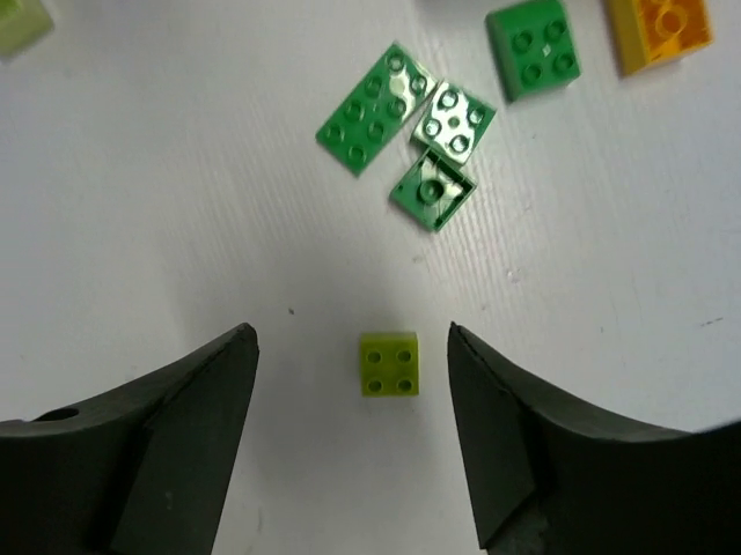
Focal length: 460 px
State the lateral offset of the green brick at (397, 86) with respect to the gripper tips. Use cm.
1.9 cm right
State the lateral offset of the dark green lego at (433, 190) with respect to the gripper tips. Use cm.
3.8 cm right
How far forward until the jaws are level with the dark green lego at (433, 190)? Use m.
approx. 0.106 m
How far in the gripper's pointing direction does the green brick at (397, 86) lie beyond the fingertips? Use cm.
approx. 14.8 cm
